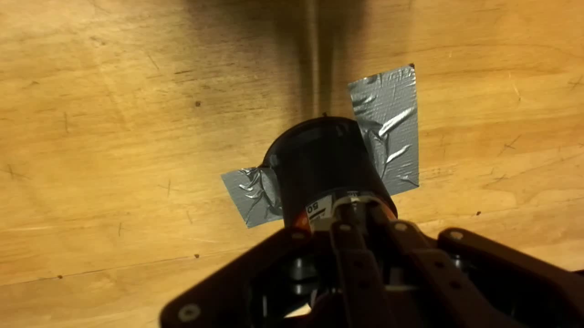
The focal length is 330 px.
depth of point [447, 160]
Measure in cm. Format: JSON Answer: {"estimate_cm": 29.4}
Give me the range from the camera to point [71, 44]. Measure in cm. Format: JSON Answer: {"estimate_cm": 20.0}
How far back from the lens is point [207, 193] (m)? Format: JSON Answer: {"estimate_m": 0.286}
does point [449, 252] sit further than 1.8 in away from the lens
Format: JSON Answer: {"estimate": true}
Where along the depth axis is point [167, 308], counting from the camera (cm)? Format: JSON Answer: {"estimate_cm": 8.6}
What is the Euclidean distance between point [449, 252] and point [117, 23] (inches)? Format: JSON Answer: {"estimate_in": 8.2}
